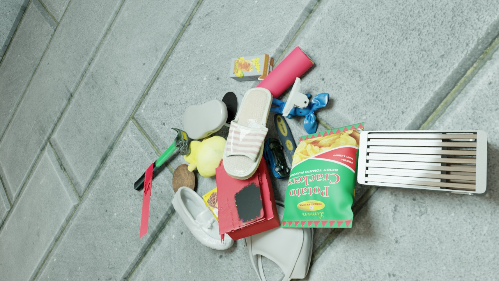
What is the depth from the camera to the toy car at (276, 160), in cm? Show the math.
Edge pixels: (268, 138), (282, 179)
Physical size across the view ≈ 11.9 cm
Size in pixels = √((282 - 268)² + (179 - 138)²) = 43 px
Focal length ≈ 360 px
Depth = focal length · physical size / size in pixels = 360 · 11.9 / 43 = 99.6 cm
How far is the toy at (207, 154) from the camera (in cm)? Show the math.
Edge pixels: (183, 156), (222, 156)
Physical size across the view ≈ 12.1 cm
Size in pixels = 222 - 183 = 39 px
Depth = focal length · physical size / size in pixels = 360 · 12.1 / 39 = 111.7 cm
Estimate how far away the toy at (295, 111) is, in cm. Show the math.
Edge pixels: (272, 102), (328, 102)
Physical size across the view ≈ 15.1 cm
Size in pixels = 328 - 272 = 56 px
Depth = focal length · physical size / size in pixels = 360 · 15.1 / 56 = 97.1 cm
